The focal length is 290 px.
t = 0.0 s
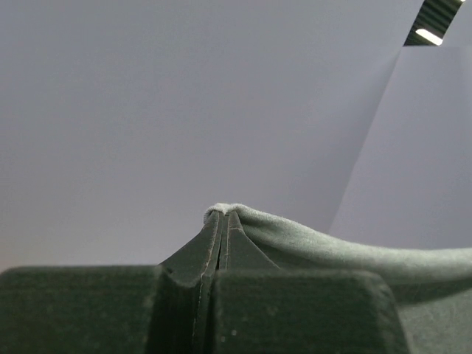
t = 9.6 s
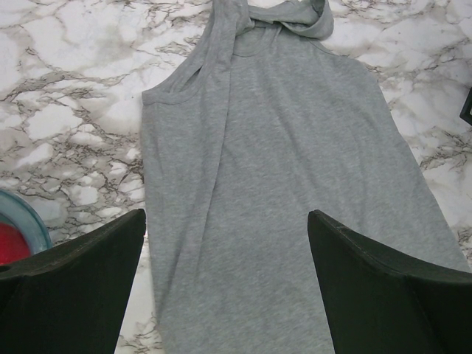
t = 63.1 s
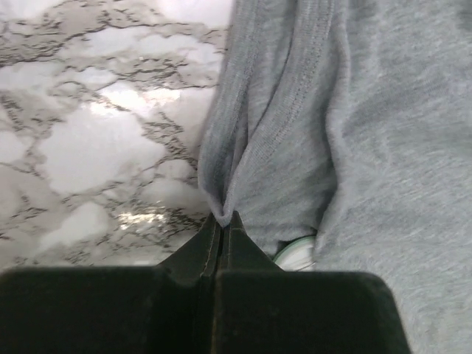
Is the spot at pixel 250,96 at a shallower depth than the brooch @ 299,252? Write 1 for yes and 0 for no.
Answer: 1
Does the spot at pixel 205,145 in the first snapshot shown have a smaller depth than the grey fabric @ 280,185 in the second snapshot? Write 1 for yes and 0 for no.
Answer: 0
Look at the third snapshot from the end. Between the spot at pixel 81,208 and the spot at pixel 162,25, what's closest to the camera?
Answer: The spot at pixel 162,25.
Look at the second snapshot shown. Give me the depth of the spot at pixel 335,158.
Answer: 39.7 centimeters.
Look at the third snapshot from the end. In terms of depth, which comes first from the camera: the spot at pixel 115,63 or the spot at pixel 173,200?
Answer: The spot at pixel 115,63.
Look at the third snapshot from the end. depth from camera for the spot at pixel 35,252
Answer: 71.8 centimeters.
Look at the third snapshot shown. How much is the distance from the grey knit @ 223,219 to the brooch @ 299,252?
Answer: 6.1 centimeters.
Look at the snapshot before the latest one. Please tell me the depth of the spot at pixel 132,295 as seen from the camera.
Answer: 31.4 centimeters.
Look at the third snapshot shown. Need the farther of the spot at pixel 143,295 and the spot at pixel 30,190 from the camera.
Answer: The spot at pixel 30,190.
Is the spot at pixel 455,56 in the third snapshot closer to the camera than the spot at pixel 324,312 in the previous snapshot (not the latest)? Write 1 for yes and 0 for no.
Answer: 1
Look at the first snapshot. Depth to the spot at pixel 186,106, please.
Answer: 71.9 centimeters.
